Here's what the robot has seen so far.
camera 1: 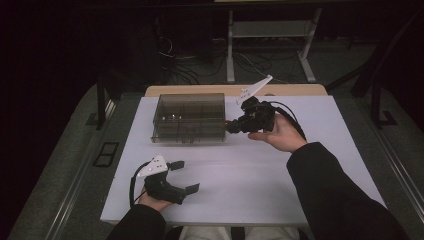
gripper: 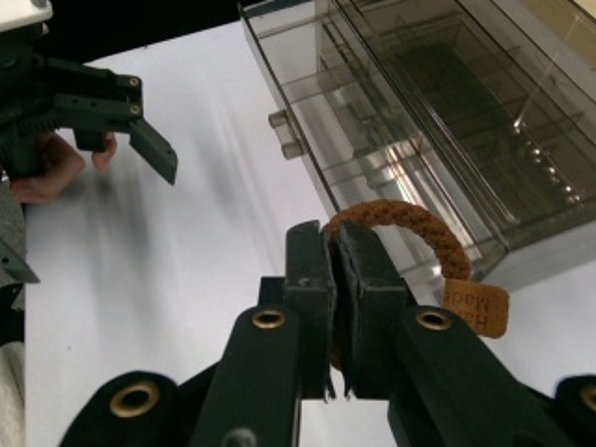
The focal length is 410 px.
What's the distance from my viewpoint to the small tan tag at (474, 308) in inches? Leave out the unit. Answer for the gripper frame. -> 3.5
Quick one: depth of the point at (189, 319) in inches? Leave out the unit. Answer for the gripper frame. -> 11.0
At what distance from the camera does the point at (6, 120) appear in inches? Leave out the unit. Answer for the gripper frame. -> 8.6
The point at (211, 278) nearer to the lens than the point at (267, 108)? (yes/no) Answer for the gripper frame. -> yes
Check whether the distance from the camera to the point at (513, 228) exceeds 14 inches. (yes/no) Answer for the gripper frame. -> no
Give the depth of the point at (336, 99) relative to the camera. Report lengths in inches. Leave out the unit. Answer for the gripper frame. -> 12.2
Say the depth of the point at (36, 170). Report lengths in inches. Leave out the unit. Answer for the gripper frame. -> 10.9
